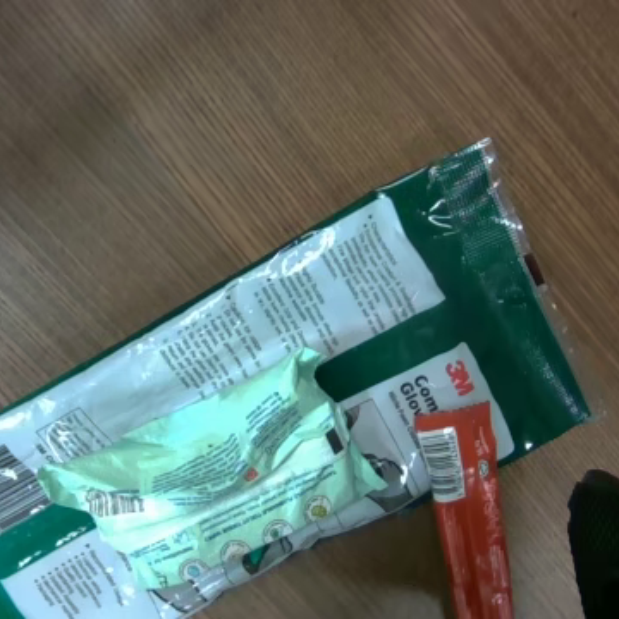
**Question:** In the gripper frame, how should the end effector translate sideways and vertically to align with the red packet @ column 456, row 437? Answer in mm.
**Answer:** right by 77 mm; down by 83 mm

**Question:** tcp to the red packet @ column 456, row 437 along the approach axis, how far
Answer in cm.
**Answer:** about 12.2 cm

